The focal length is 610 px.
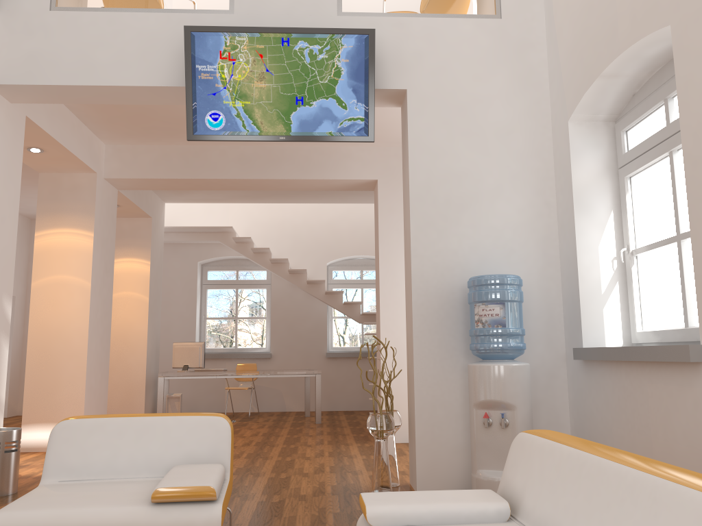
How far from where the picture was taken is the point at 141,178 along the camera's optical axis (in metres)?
6.98

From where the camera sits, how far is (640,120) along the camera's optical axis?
408 centimetres

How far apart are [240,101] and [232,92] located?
0.09 m

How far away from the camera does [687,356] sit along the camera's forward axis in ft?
9.38

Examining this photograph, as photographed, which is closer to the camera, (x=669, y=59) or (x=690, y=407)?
(x=690, y=407)

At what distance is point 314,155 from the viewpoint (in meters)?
7.12

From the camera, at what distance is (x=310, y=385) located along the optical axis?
1059 cm

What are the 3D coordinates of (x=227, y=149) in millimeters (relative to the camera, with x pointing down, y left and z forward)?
(-1321, 1433, 7081)

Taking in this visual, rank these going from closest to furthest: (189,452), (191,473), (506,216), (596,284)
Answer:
(191,473) → (189,452) → (596,284) → (506,216)

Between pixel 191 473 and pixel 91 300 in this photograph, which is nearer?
pixel 191 473

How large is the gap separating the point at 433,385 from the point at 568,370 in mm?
985

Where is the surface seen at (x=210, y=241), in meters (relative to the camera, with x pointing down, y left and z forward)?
(-0.37, 2.38, 10.28)

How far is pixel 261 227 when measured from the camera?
1097 centimetres

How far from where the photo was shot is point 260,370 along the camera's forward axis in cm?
907

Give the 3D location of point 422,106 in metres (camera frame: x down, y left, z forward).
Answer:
(-1.21, -0.55, 4.68)

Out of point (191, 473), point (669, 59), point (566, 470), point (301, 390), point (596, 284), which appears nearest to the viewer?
point (566, 470)

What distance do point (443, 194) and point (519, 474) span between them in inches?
103

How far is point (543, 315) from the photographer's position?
4479 mm

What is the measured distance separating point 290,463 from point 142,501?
301 centimetres

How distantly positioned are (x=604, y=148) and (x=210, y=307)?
984 centimetres

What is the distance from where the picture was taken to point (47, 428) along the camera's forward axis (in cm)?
633

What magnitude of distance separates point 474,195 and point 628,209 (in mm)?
1075

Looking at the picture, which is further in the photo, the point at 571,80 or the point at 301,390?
the point at 301,390
